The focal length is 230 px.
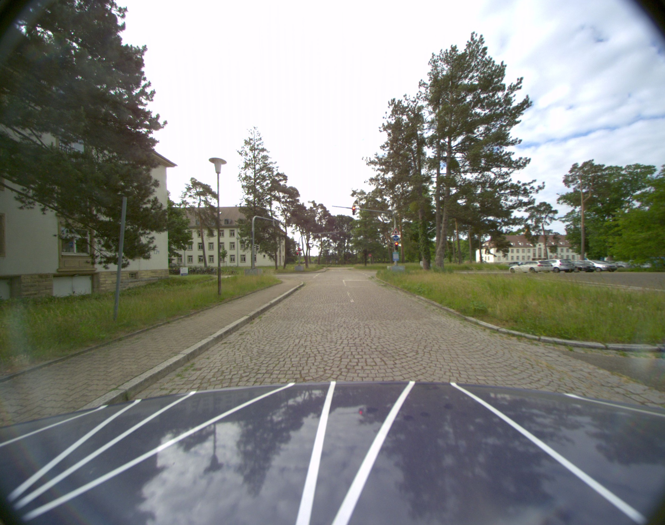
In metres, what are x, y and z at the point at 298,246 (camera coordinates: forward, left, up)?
(44.19, 6.66, 3.46)

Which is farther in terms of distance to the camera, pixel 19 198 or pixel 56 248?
pixel 56 248

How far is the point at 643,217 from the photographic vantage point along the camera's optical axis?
72.6 feet

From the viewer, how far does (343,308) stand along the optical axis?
8229 mm

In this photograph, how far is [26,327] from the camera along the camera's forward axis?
14.2ft

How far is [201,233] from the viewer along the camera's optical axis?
6429cm

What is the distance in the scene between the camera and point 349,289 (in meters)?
13.7

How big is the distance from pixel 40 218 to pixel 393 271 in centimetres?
2448

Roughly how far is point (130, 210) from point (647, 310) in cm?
1928

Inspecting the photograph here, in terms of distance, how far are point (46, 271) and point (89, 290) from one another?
10.1ft

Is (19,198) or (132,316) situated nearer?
(132,316)

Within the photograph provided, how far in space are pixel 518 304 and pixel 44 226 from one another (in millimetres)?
24061

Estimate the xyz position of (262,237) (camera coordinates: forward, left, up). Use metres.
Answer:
(37.08, 11.34, 4.43)

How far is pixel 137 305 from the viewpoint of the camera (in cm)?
726

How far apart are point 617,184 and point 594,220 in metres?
10.3

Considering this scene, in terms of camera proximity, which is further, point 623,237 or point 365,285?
point 623,237

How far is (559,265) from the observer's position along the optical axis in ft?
85.1

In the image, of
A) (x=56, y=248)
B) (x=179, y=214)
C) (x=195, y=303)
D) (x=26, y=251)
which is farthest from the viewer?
(x=179, y=214)

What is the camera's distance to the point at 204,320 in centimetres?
659

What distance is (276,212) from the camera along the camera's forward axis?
125 ft

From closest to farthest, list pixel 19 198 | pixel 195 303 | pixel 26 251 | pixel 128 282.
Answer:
1. pixel 195 303
2. pixel 19 198
3. pixel 26 251
4. pixel 128 282

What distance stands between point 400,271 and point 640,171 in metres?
82.9

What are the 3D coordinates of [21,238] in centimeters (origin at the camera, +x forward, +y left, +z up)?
(1290, 1724, 150)
